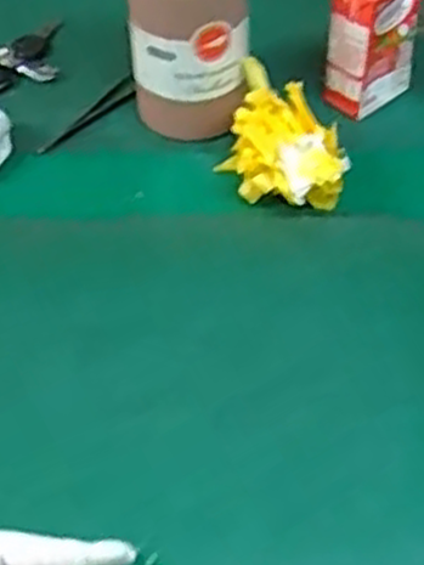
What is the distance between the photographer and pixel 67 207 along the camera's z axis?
688 mm

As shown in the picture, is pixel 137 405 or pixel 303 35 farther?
pixel 303 35

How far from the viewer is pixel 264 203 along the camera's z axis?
2.219ft

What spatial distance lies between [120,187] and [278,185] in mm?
126

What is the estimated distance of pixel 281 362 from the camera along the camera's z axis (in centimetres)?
58.9

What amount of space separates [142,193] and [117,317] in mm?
129

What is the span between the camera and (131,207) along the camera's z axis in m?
0.691

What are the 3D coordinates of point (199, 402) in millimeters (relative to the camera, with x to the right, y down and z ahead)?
(-8, 76, 570)

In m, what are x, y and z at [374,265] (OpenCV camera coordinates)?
(0.115, -0.012, 0.636)

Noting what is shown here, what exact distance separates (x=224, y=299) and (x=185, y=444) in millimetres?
115

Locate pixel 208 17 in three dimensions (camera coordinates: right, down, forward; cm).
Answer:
(-0.2, -19.0, 66.6)

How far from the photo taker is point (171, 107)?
0.738 metres

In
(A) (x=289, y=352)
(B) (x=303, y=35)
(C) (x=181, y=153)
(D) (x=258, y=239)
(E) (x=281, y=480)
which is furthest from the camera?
(B) (x=303, y=35)

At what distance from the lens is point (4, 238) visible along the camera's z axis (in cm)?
65.7

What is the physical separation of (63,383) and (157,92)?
260 millimetres

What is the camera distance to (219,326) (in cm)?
60.7

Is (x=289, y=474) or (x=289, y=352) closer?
(x=289, y=474)

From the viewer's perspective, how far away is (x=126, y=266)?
25.41 inches

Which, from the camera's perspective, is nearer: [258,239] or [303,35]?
[258,239]

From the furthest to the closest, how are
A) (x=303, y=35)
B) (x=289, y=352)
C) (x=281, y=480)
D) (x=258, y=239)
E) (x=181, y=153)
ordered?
(x=303, y=35), (x=181, y=153), (x=258, y=239), (x=289, y=352), (x=281, y=480)

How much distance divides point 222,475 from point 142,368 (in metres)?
0.091

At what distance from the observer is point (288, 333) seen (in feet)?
1.979

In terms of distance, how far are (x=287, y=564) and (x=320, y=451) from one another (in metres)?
0.077
